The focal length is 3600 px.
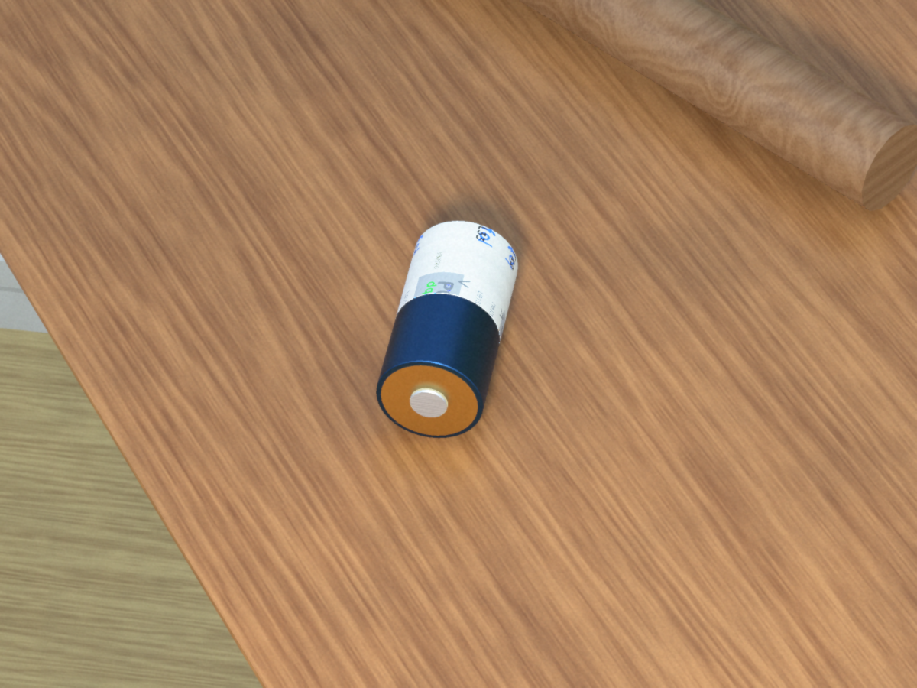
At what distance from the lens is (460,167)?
935 millimetres

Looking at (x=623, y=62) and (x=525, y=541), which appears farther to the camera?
(x=623, y=62)

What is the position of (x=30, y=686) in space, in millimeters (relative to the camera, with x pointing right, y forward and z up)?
(-209, 1759, -168)

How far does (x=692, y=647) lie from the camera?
81.9 cm

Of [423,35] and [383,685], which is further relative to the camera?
[423,35]

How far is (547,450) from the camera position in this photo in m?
0.863

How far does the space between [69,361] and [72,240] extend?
44 mm

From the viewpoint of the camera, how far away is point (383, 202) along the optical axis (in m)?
0.925

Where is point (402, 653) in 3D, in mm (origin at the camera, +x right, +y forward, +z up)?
(-13, 817, -70)

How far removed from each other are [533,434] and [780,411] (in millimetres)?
60

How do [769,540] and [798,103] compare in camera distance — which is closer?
[769,540]

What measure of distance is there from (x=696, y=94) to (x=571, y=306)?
0.076 metres

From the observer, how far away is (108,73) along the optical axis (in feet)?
3.154

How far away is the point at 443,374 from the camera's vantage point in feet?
2.786

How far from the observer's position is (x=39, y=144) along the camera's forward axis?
941 mm

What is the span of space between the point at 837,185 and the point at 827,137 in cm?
1.3

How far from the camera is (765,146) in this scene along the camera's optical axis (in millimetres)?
929
